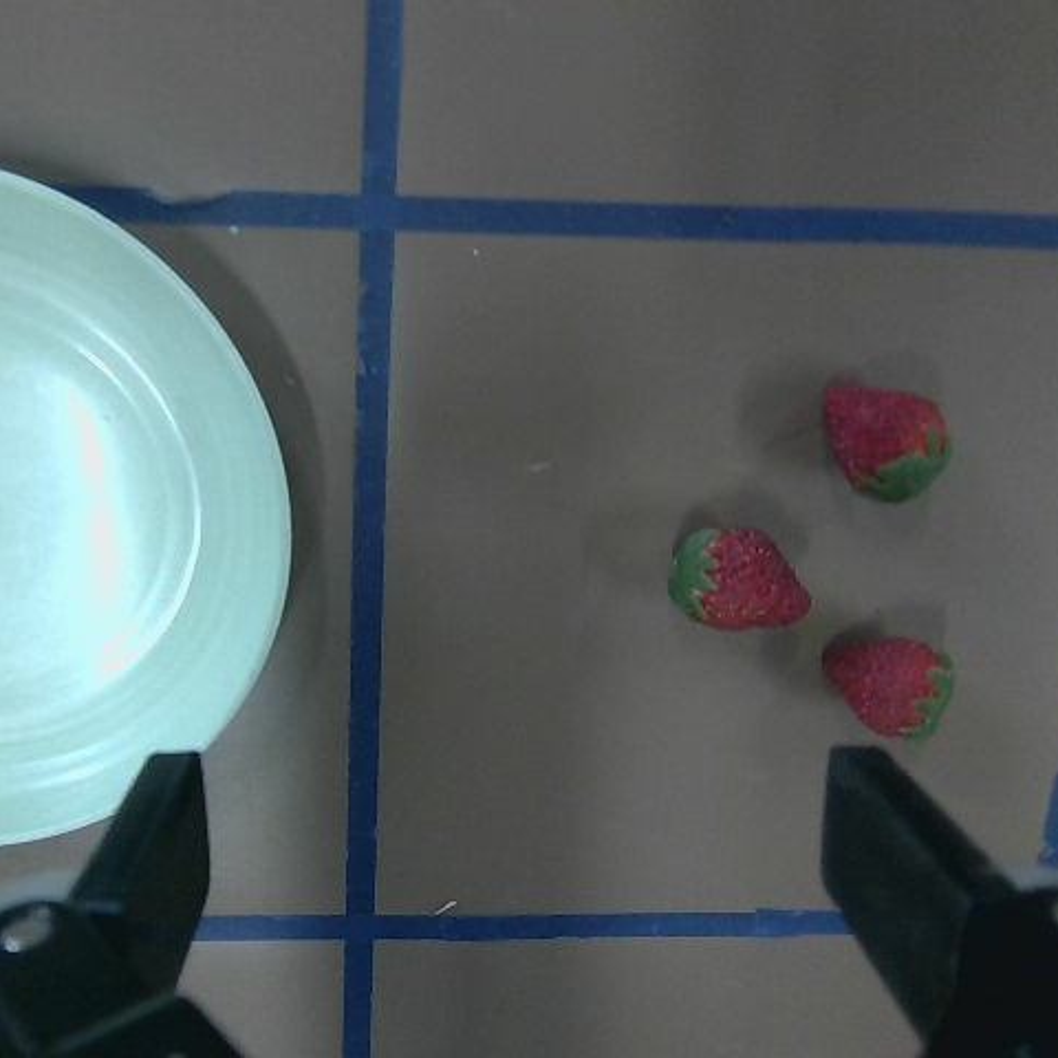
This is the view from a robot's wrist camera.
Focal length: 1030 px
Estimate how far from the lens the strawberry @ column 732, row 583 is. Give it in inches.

That's 12 inches.

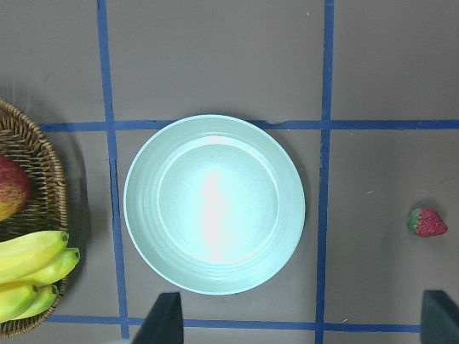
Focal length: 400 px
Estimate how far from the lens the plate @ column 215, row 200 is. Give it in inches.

That's 17 inches.

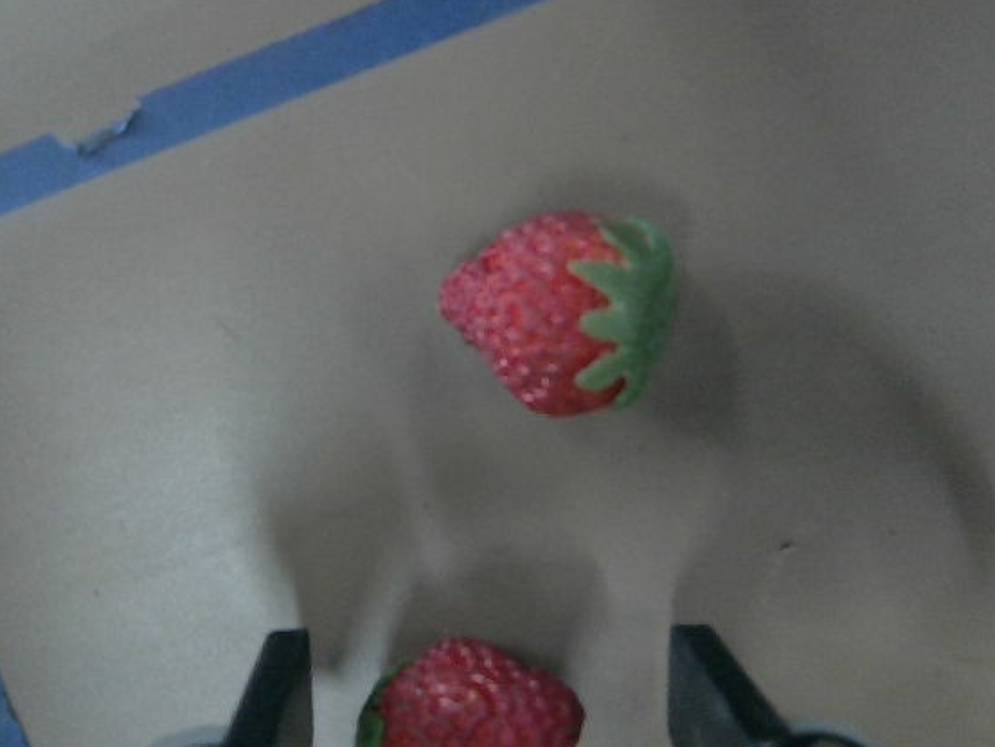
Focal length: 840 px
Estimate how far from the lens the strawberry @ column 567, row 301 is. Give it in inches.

That's 5 inches.

